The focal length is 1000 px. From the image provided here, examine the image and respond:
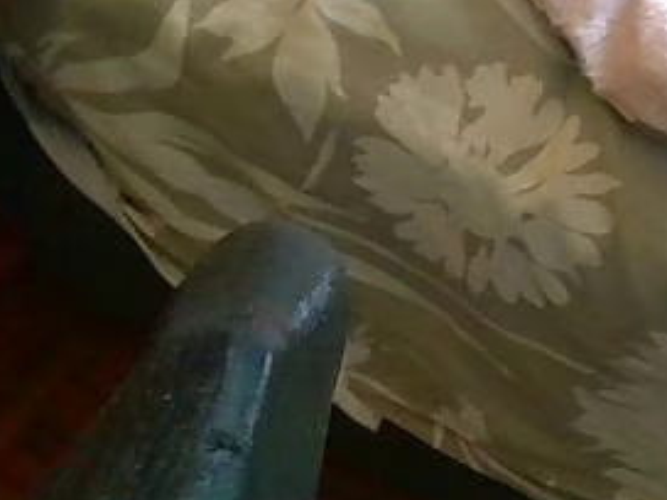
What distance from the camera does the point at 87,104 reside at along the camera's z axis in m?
0.481

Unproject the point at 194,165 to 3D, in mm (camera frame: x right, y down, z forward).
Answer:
(-62, -39, 469)

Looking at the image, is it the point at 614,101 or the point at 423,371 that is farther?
the point at 423,371

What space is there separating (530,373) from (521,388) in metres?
0.016

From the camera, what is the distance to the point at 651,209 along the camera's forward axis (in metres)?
0.343

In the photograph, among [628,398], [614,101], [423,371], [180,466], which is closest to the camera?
[180,466]

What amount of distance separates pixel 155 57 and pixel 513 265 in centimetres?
17.3

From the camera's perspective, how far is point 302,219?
44.9 cm

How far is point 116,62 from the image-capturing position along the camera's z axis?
17.56 inches

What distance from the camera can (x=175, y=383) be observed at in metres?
0.071

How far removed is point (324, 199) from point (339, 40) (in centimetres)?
7.3

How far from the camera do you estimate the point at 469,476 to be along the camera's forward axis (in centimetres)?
57.9

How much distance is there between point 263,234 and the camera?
0.099 meters

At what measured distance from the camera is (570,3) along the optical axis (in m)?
0.351

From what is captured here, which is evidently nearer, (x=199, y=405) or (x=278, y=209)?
(x=199, y=405)

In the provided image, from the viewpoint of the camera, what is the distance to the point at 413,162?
38.3 cm

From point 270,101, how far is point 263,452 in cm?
34.5

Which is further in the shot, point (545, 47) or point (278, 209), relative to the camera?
point (278, 209)

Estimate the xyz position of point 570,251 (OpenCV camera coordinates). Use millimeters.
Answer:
(88, 0, 362)

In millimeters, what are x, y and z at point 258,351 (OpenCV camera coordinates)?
(-5, 7, 74)

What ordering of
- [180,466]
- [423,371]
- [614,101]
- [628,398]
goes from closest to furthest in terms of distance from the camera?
1. [180,466]
2. [614,101]
3. [628,398]
4. [423,371]

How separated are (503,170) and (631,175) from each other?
0.048 metres

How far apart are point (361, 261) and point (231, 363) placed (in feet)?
1.237
